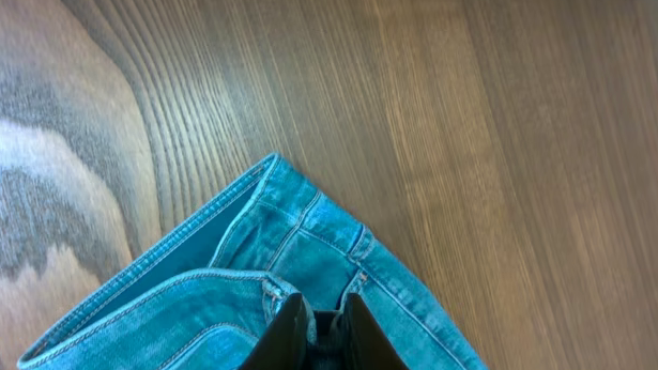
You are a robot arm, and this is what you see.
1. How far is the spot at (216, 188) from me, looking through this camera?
Approximately 22.5 centimetres
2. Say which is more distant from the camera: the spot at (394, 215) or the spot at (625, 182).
The spot at (625, 182)
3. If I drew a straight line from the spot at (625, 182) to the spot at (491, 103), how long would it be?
Approximately 20.5 centimetres
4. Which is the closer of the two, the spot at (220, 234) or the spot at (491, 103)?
The spot at (220, 234)
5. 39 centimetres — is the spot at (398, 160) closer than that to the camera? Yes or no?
Yes
